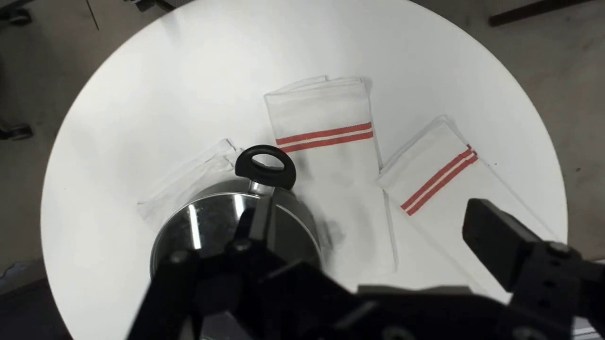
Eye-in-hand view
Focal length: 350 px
more distant: the spot at 381,213 or the lid at 215,222: The spot at 381,213
the spot at 500,55 distance to camera: 129.5 cm
larger camera distance the spot at 177,30 or the spot at 238,294: The spot at 177,30
nearest pick (the spot at 31,84, the spot at 412,243): The spot at 412,243
distance from camera to the spot at 422,101: 53.9 cm
the spot at 381,213 ↔ the lid at 215,222 distance: 27.6 cm
the spot at 500,55 to the spot at 177,30 dist: 122.5 cm
